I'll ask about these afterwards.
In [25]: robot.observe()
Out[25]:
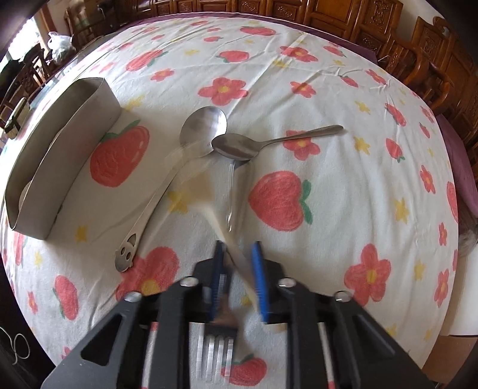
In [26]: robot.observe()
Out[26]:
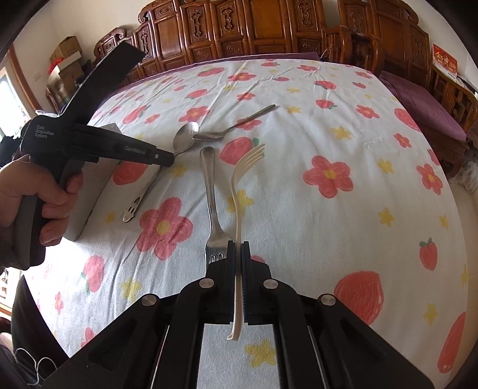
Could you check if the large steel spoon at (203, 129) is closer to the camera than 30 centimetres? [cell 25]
yes
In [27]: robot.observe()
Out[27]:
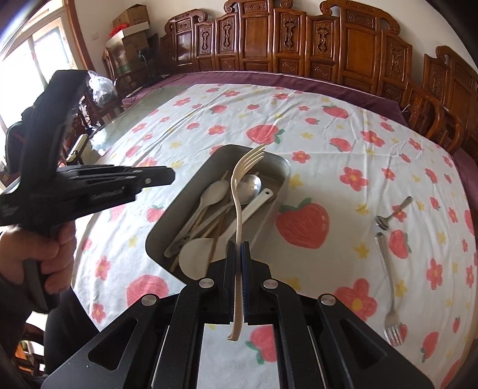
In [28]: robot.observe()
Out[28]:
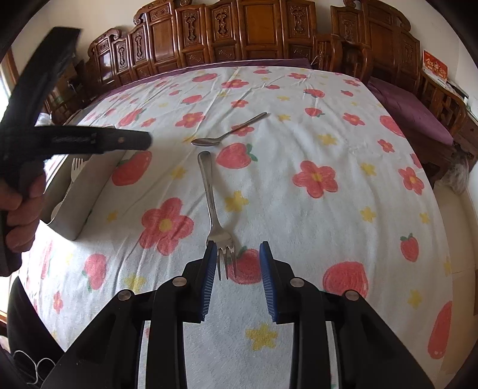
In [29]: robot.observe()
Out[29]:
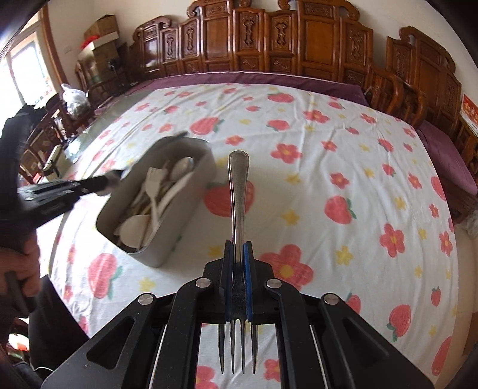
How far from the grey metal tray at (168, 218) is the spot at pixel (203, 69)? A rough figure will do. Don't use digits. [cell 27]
one hundred fifty-four centimetres
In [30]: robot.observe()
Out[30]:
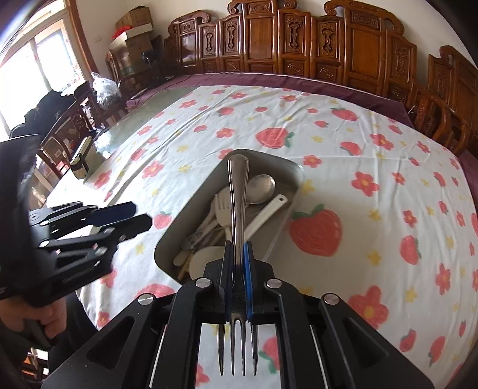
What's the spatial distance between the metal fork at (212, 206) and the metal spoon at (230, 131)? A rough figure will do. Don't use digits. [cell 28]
thirteen centimetres
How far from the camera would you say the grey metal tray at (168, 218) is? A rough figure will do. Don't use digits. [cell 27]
twenty-three centimetres
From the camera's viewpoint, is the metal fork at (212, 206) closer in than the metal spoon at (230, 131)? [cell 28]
yes
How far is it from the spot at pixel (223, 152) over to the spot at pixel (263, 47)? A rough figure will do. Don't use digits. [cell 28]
one hundred eight centimetres
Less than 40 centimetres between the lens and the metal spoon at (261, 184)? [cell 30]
yes
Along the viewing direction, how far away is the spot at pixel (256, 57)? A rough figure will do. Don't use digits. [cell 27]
one hundred centimetres
